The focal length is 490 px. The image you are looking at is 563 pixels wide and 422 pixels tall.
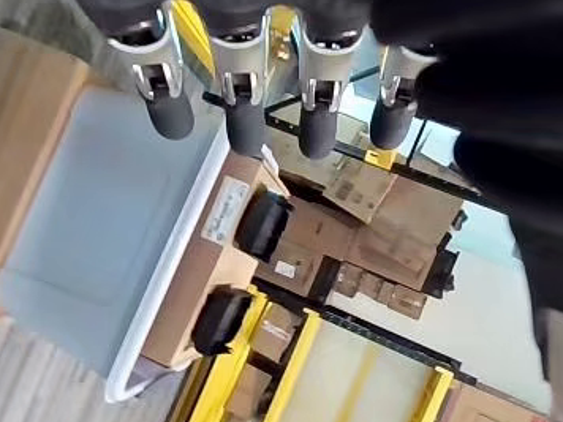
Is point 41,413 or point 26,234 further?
point 41,413

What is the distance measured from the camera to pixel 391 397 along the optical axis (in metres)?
2.443

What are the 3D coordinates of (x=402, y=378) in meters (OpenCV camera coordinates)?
(0.618, 0.854, 2.450)

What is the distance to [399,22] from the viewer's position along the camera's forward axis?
0.229 ft

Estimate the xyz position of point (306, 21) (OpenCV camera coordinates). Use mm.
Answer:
(6, -43, 119)

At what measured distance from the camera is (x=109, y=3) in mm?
98

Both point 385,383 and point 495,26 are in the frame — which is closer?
point 495,26

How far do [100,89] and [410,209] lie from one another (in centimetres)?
146.8

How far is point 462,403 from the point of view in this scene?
2309 mm

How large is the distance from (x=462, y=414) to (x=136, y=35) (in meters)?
2.578

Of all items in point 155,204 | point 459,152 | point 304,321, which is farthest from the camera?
point 304,321

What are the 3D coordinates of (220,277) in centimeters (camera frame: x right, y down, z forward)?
(-11.0, 12.1, 89.0)

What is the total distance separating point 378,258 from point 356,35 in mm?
2293

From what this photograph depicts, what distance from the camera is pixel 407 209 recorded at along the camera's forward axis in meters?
2.060

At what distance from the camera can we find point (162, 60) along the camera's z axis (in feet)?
0.444

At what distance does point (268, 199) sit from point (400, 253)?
4.989 ft

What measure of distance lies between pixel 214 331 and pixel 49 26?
2.310 feet

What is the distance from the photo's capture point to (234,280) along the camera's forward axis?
3.283 ft

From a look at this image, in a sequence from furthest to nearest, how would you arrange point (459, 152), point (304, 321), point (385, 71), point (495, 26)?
1. point (304, 321)
2. point (385, 71)
3. point (459, 152)
4. point (495, 26)

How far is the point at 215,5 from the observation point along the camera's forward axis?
0.309 feet

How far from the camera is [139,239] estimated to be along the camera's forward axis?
0.785m

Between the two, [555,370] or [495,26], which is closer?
[495,26]

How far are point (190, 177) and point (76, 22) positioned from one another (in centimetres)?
56.9
